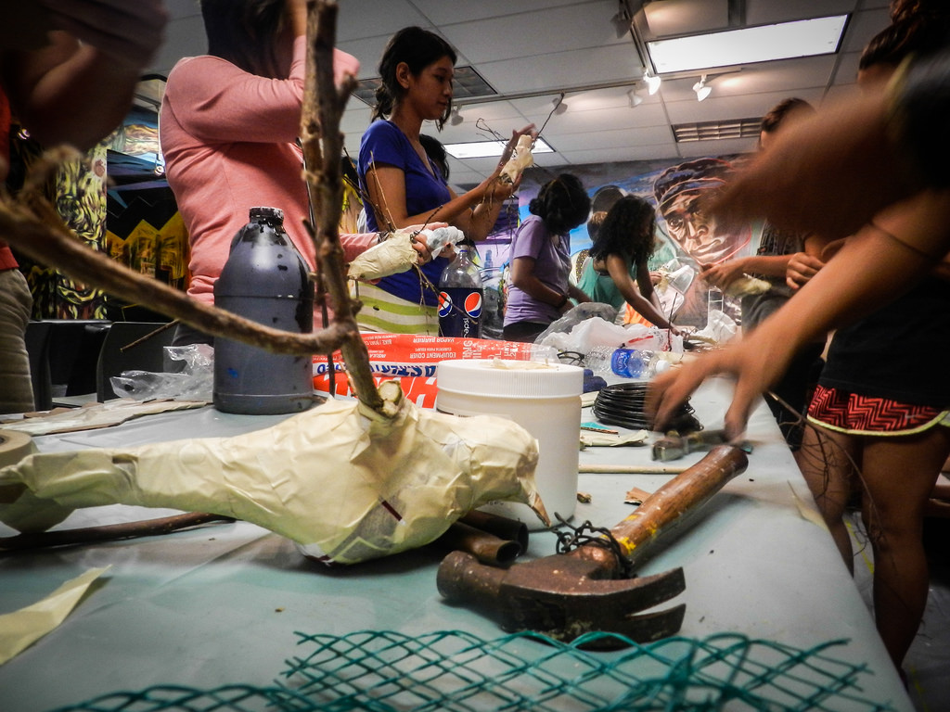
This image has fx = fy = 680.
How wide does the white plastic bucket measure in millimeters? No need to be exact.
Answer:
Approximately 146 mm.
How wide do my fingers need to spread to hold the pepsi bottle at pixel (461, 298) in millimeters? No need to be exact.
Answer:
My estimate is 100 mm.
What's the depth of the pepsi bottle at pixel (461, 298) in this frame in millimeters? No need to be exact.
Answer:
About 1506 mm.
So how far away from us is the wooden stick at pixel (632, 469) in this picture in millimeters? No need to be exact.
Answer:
I'd estimate 813 mm.
